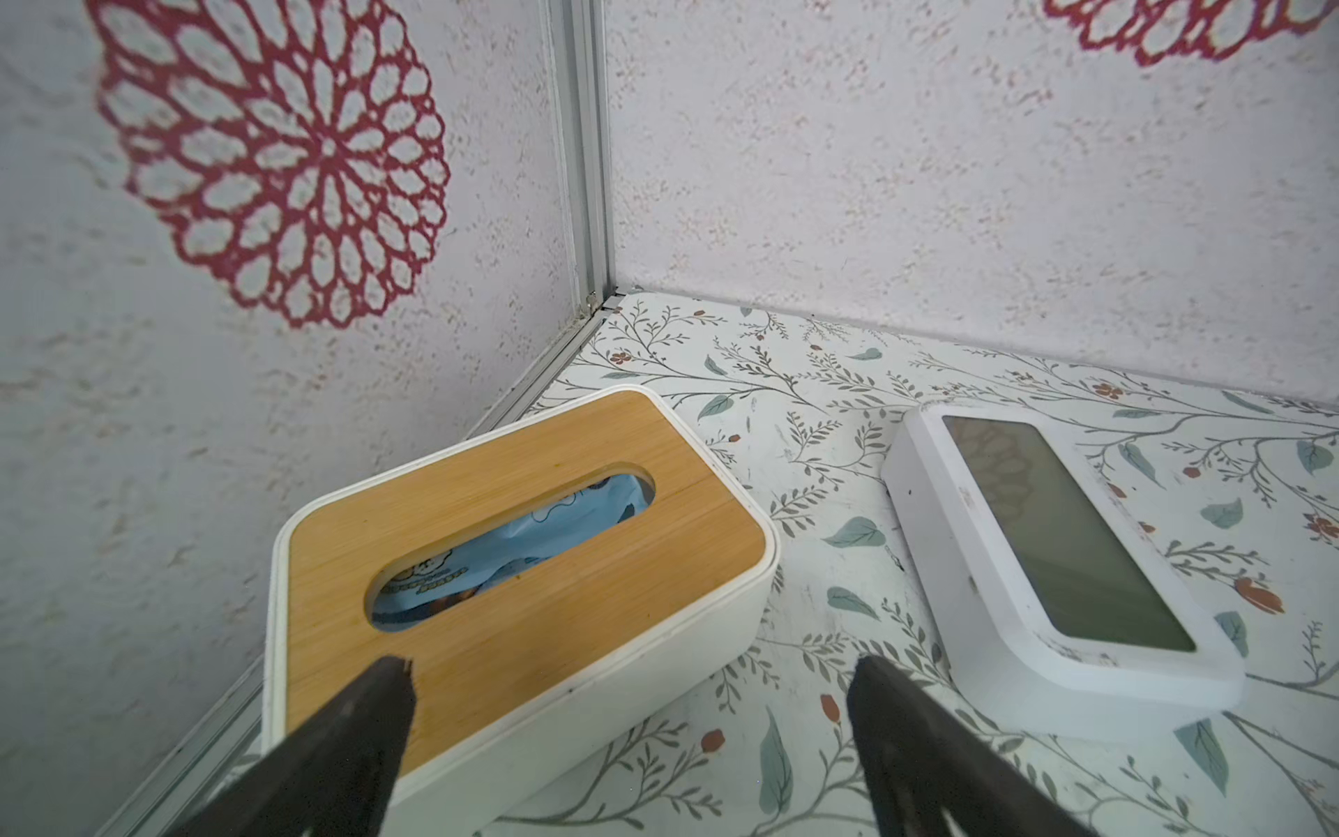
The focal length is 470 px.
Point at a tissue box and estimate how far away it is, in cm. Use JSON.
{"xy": [555, 658], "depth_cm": 15.0}
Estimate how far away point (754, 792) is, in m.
0.170
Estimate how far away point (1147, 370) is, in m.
0.363
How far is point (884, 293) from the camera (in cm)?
41.9
